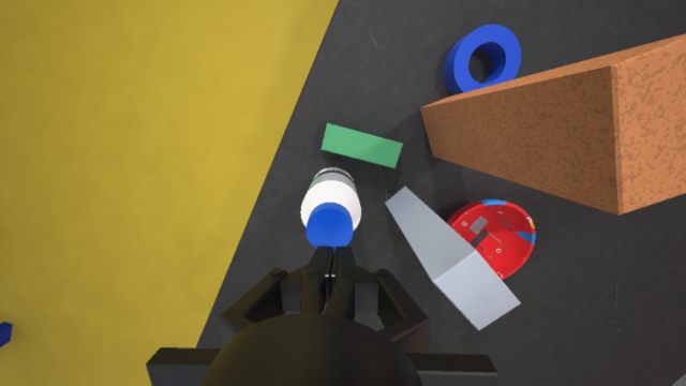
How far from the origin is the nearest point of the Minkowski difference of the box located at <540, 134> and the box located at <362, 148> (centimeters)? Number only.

3.0

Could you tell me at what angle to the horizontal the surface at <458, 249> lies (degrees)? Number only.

90

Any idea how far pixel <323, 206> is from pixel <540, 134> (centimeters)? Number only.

11.4

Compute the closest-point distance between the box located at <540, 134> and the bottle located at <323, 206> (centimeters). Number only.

8.5

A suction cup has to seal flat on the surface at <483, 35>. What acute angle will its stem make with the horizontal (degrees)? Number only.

89

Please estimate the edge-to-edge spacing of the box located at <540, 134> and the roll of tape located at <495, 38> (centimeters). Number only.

0.5

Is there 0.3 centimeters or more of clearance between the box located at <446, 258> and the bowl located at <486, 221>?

yes

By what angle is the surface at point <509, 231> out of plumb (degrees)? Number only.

41

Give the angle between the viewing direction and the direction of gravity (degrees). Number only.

16

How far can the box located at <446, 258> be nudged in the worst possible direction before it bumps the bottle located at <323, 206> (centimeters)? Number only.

3.5

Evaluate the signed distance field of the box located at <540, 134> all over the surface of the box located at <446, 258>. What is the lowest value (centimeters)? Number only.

4.1

